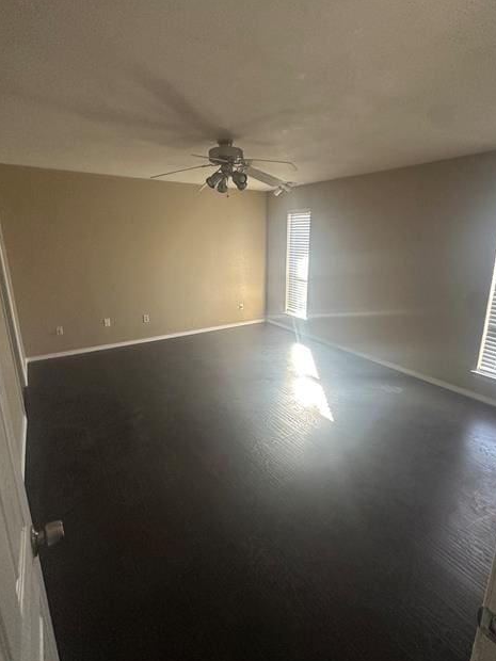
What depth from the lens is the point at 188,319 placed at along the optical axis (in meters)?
5.68

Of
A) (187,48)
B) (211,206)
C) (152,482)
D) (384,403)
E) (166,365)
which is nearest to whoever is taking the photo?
(187,48)

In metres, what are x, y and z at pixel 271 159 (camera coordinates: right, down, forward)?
(0.27, -1.84, 3.40)

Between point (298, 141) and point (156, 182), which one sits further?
point (156, 182)

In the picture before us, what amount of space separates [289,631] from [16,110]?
3.31 meters

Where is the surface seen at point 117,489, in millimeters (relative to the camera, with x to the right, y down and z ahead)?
(-864, 1068, 2319)

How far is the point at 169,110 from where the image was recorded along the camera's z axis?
2.09m

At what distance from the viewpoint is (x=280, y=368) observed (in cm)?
428

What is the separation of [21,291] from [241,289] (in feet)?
10.7

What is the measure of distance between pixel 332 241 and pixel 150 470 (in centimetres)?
379

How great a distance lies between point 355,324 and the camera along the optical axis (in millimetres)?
4582

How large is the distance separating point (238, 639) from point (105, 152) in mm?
3815

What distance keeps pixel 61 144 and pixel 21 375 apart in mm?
2349

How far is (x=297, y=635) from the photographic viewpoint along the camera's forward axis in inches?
58.0

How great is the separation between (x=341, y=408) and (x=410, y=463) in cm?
87

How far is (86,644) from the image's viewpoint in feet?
4.93

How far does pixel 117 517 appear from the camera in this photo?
2.11 m

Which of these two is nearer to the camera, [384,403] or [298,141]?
[298,141]

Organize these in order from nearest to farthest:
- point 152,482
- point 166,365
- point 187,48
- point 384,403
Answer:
point 187,48
point 152,482
point 384,403
point 166,365

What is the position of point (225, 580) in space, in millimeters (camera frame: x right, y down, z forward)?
(-102, 1254, 1710)

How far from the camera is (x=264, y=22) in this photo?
121cm

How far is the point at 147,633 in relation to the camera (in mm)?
1519
